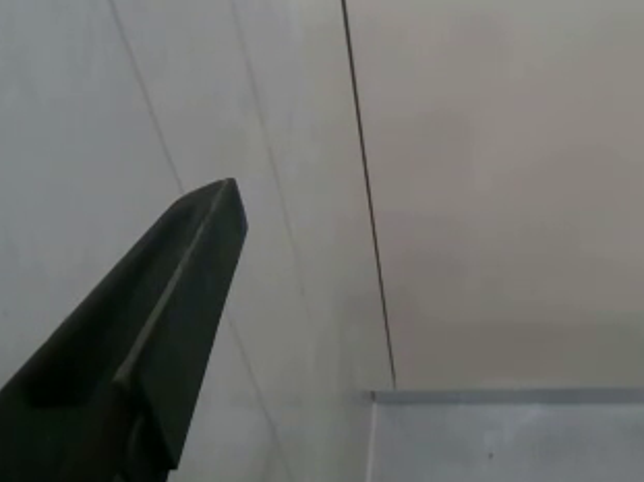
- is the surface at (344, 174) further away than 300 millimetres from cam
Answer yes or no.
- Yes.
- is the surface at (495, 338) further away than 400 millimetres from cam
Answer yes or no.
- Yes.
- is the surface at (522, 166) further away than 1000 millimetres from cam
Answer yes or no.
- No.
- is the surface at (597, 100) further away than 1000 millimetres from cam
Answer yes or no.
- No.
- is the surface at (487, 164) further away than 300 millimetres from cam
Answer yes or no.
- Yes.
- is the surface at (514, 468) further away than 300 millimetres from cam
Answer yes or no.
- Yes.
